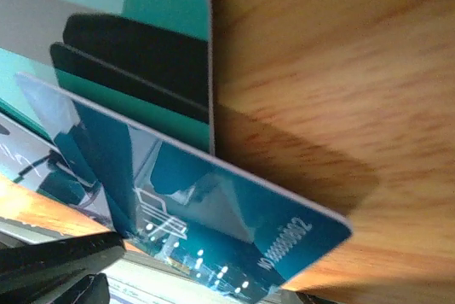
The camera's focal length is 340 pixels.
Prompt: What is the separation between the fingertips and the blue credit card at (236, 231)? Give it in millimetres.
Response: Approx. 40 millimeters.

